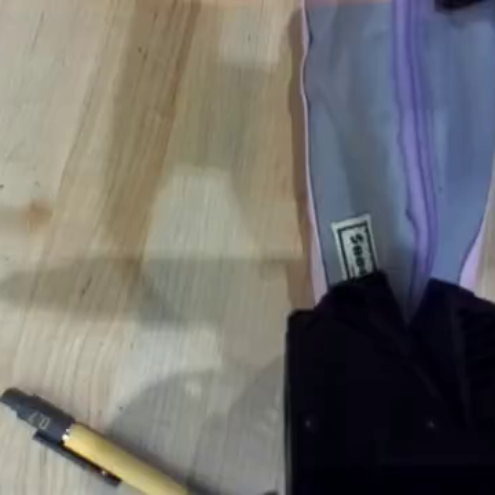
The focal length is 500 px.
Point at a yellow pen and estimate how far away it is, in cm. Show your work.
Position in the image: (102, 454)
Edges: (85, 467), (103, 437)
Size in pixels = √((103 − 85)² + (467 − 437)²) = 35 px
Real size ≈ 1.5 cm
Depth = focal length × real size / size in pixels = 500 × 1.5 / 35 = 21.4 cm
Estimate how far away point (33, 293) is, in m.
0.234
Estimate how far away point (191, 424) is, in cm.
23.8
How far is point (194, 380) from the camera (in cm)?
24.2
